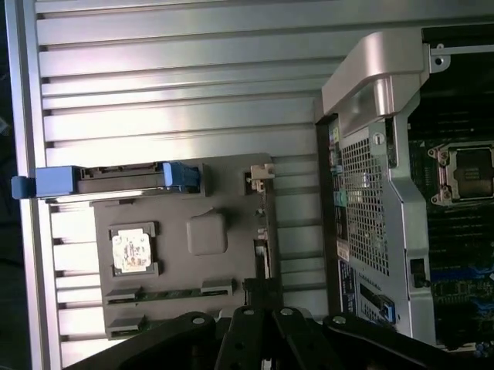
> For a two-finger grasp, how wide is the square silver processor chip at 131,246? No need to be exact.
0.04 meters.
